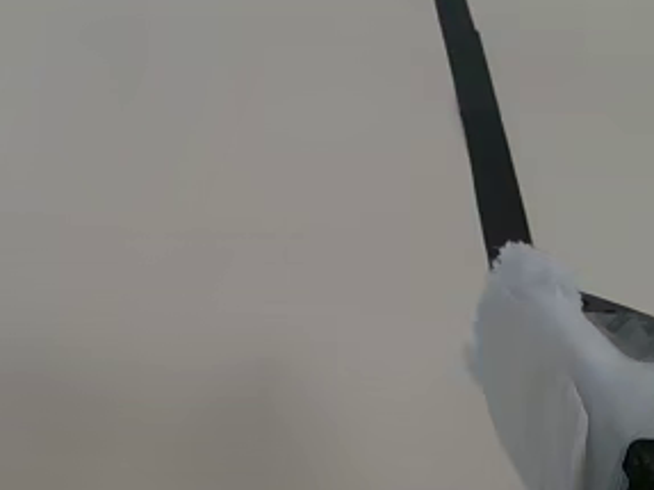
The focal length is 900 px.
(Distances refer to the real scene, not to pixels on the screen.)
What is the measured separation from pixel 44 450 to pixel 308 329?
0.363 ft

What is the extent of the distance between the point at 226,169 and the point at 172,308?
84mm

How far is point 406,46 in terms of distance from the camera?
0.48 metres

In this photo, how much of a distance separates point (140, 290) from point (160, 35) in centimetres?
17.6

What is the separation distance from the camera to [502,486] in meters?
0.31

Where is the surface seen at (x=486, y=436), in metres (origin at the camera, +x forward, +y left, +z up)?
(0.324, -0.057, -0.070)

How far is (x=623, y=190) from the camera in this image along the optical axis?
1.380ft

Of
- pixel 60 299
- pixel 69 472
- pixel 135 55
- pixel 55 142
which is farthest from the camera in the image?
pixel 135 55

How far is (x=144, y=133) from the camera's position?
42.5 cm

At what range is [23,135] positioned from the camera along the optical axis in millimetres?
419

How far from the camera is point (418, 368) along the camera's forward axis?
343 mm

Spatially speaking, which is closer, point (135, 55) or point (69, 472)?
point (69, 472)

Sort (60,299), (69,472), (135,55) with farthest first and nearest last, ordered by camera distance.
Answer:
(135,55) > (60,299) > (69,472)

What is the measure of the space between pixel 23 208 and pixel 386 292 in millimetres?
162

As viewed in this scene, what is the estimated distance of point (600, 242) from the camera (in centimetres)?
39.7

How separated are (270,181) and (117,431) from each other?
0.14 meters

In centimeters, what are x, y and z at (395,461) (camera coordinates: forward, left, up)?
(31.4, -2.4, -7.7)

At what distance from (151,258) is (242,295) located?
43 millimetres

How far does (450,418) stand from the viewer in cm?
32.8

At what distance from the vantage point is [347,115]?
44.3 centimetres

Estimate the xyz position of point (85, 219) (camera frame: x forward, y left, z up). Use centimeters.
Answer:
(38.4, 10.5, 1.1)

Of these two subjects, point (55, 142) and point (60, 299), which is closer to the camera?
point (60, 299)
